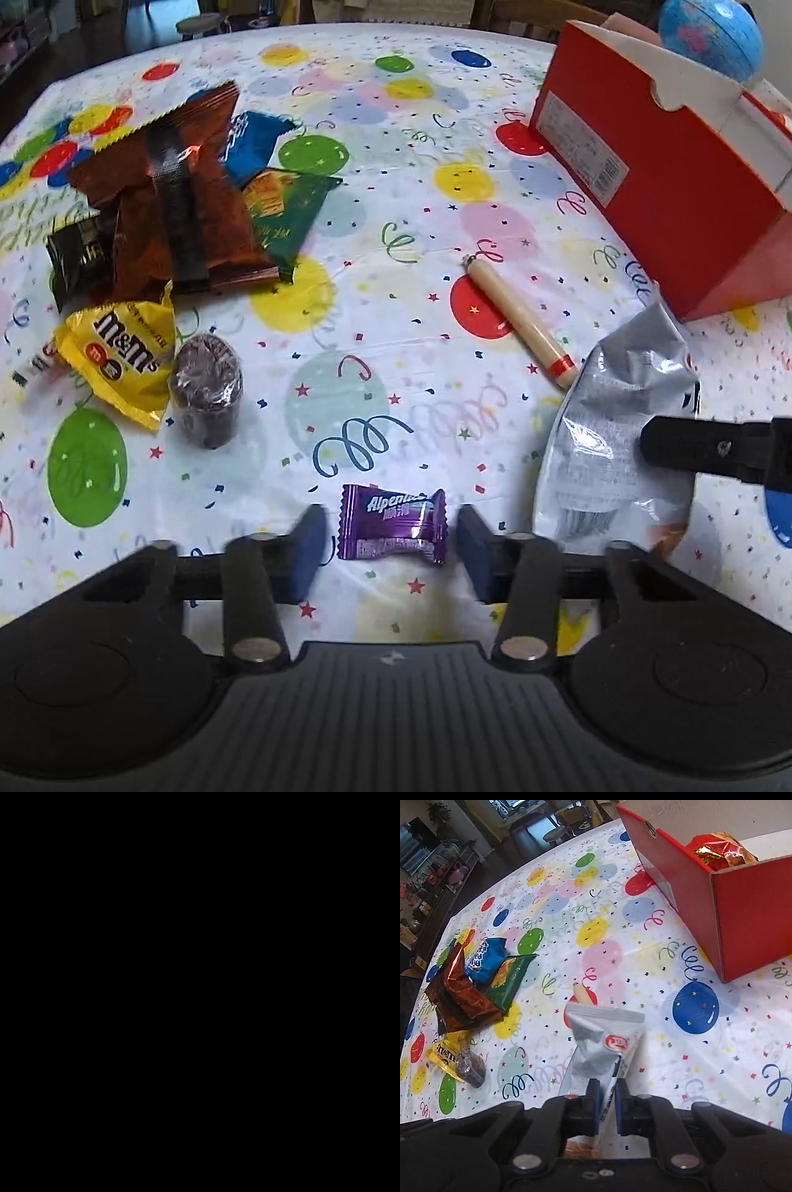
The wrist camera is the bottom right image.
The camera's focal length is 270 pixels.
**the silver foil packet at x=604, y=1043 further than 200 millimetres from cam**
no

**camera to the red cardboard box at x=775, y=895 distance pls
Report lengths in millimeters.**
around 137 millimetres

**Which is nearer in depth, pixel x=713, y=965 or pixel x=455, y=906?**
pixel x=713, y=965

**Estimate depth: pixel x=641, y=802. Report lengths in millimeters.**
around 257 millimetres

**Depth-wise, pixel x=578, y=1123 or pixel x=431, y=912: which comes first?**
pixel x=578, y=1123

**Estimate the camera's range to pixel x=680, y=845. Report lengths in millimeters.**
around 153 millimetres

